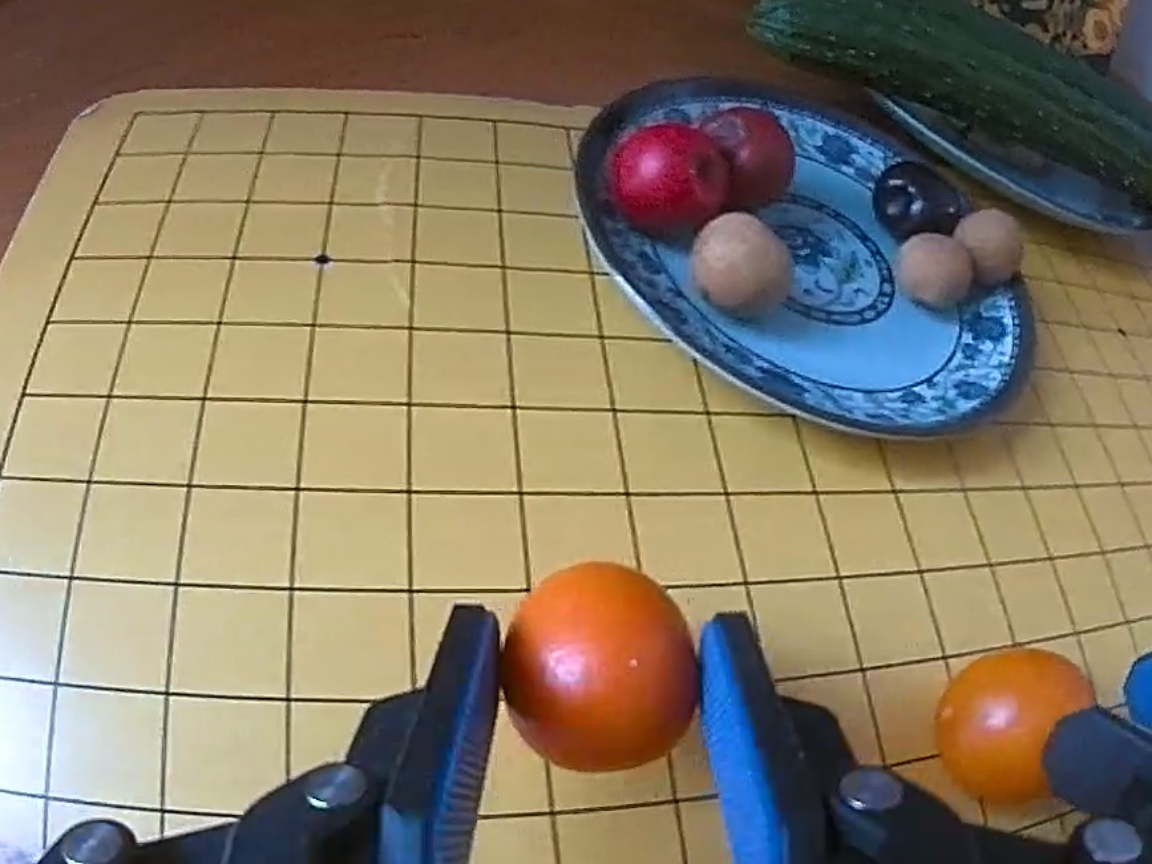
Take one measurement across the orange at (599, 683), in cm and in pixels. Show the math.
True size: about 3.3 cm
Edge pixels: (589, 561), (607, 773)
Apparent size = sqrt((607 - 589)^2 + (773 - 561)^2) = 213 px
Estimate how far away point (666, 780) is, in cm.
14.3
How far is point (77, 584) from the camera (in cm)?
13.6
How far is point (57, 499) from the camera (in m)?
0.145
